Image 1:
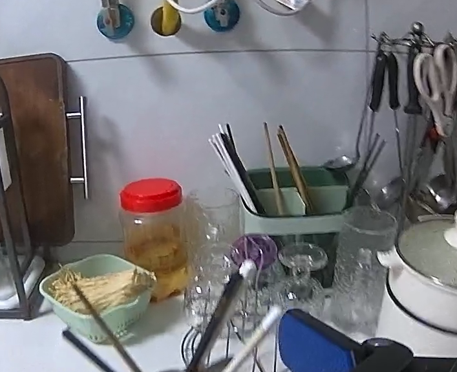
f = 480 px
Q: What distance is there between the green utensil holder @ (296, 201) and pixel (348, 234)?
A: around 11.7 cm
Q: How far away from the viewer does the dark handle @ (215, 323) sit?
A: around 32.7 cm
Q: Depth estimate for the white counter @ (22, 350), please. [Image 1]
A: around 56.6 cm
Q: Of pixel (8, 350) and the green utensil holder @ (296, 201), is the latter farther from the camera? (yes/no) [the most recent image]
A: yes
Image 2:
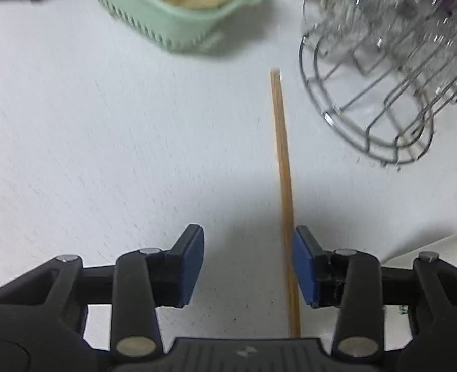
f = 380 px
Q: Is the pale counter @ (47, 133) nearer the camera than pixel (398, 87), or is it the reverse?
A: the pale counter @ (47, 133)
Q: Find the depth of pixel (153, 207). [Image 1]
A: around 65.6 cm
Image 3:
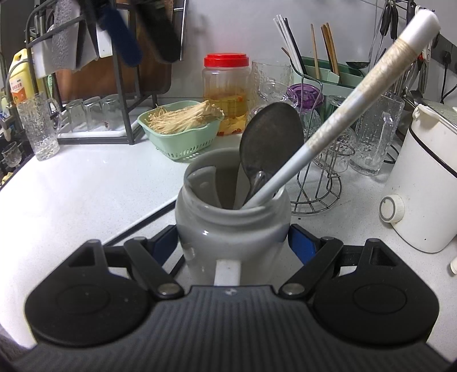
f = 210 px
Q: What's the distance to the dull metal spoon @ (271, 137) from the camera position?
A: around 10.6 cm
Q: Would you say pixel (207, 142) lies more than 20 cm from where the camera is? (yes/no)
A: yes
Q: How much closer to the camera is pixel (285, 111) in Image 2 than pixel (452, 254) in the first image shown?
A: 13.4 cm
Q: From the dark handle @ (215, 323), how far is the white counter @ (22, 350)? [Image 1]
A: around 37.7 cm
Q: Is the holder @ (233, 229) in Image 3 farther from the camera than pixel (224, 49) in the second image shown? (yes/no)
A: no
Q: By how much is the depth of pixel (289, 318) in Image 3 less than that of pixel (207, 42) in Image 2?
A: 26.0 cm
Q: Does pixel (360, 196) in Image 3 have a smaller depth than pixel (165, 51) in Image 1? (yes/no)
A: yes
